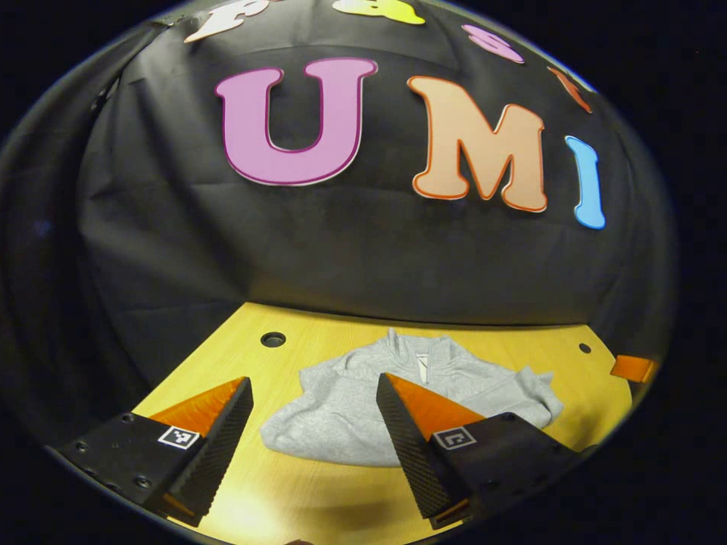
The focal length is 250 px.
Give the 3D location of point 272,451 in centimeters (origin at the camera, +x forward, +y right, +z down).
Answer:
(21.1, -10.1, 26.0)

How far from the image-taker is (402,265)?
0.490 meters

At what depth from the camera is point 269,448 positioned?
212mm

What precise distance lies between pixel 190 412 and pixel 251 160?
1.498 ft

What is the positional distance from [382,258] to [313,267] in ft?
0.471

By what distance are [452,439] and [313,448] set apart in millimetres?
233

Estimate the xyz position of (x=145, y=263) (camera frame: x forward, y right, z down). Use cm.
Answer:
(39.8, -50.7, -3.0)

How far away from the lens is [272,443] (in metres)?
0.212

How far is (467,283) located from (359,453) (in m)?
0.421

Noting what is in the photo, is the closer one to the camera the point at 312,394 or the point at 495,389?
the point at 312,394

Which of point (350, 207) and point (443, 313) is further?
point (443, 313)

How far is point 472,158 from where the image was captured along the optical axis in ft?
1.240

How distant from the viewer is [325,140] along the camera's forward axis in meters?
0.366

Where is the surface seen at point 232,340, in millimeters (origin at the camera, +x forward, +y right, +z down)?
(415, -258, 156)

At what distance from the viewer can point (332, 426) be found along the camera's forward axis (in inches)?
9.75

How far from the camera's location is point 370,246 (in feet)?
1.552

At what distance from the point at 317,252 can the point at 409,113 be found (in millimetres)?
362

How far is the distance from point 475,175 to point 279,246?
1.397ft

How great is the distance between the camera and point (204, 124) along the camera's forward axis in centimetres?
32.2

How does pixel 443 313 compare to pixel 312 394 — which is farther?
pixel 443 313

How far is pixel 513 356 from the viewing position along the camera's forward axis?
17.69 inches
